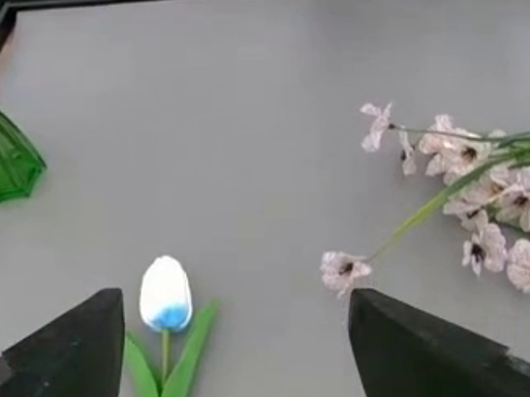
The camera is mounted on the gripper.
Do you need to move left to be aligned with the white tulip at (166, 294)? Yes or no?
Yes.

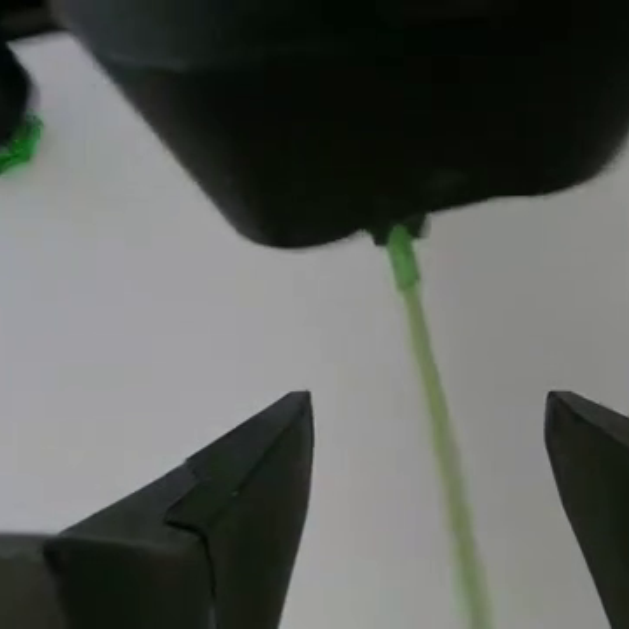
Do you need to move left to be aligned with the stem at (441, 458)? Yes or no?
No.

